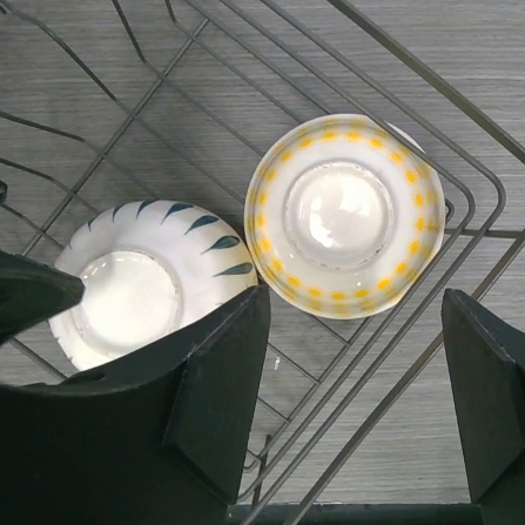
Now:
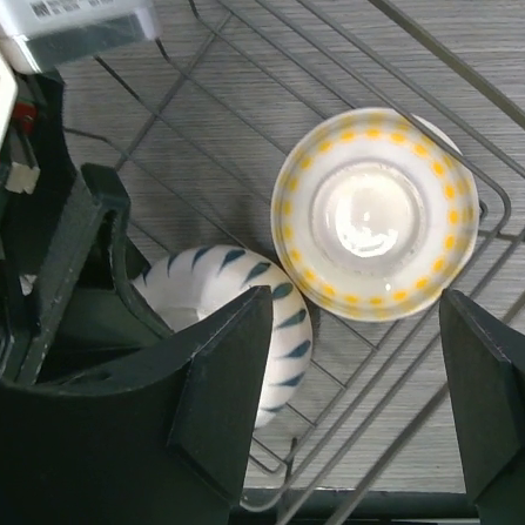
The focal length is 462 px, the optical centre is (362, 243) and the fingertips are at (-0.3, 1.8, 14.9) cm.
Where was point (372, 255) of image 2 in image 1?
[340, 250]
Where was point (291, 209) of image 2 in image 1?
[266, 200]
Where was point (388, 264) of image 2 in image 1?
[354, 261]
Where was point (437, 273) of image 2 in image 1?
[399, 275]
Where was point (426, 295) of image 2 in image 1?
[388, 296]
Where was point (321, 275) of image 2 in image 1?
[288, 266]
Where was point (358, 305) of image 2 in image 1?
[321, 299]
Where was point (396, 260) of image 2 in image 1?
[362, 257]
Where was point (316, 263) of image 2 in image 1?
[284, 254]
